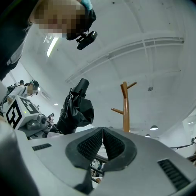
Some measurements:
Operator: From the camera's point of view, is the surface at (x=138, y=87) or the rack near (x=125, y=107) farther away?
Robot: Of the rack near (x=125, y=107) and the surface at (x=138, y=87), the one farther from the camera is the surface at (x=138, y=87).
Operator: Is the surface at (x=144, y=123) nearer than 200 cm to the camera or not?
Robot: Nope
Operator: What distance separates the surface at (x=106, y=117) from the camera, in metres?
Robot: The surface at (x=106, y=117) appears at a camera distance of 5.031 m.
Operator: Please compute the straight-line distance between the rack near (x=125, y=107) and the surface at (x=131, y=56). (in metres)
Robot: The real-world distance between the rack near (x=125, y=107) and the surface at (x=131, y=56) is approximately 2.165 m.
